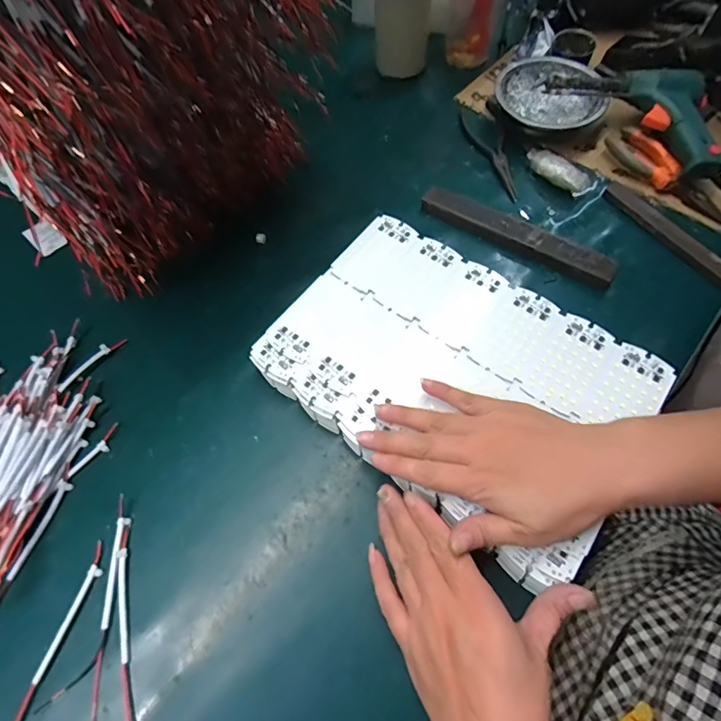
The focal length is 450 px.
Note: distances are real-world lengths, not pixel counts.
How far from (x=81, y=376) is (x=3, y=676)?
0.737 feet

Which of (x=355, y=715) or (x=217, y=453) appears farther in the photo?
(x=217, y=453)

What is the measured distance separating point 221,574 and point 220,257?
0.308 m

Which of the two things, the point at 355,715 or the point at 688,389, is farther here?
the point at 688,389

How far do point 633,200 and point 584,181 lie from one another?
0.201 ft

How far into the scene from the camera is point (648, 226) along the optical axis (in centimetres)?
47.6

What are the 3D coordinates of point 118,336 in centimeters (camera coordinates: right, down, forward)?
(-23.3, -2.3, 43.0)

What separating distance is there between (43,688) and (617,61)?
0.840 m

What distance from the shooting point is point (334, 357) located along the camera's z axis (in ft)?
1.249

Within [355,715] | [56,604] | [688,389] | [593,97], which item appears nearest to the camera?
[355,715]

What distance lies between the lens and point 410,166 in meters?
0.534

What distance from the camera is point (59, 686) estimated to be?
30.2cm

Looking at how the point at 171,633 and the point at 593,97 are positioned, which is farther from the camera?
the point at 593,97

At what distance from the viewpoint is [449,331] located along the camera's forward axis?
387 mm

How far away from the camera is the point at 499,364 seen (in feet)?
1.229

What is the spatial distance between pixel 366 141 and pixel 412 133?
6.0 cm

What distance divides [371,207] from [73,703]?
1.602 feet

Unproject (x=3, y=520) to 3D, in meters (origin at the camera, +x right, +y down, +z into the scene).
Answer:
(-0.274, 0.123, 0.342)

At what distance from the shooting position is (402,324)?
15.56 inches

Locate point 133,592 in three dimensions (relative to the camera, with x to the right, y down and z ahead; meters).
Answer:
(-0.167, 0.171, 0.329)

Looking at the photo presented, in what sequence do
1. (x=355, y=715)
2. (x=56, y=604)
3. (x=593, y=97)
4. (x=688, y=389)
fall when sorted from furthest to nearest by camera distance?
1. (x=688, y=389)
2. (x=593, y=97)
3. (x=56, y=604)
4. (x=355, y=715)

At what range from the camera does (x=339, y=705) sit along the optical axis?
299 millimetres

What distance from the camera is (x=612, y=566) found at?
0.389m
